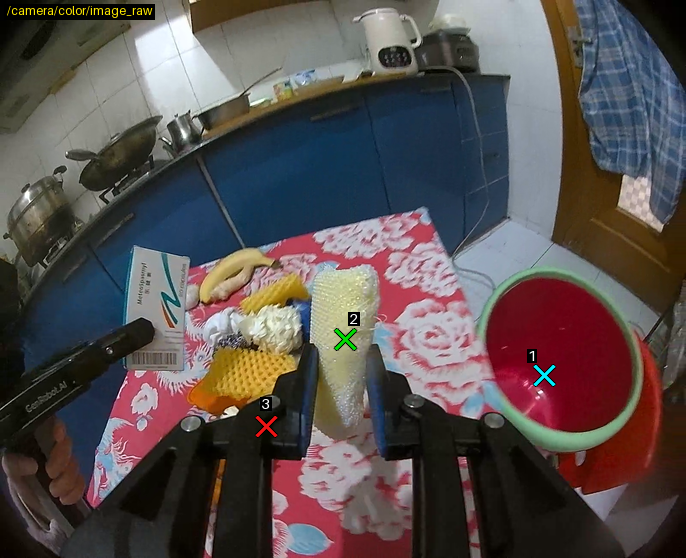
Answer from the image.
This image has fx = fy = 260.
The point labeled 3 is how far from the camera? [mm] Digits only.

67

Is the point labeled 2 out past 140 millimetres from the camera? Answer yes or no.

No

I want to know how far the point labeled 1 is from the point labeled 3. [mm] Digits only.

524

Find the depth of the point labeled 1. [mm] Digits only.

367

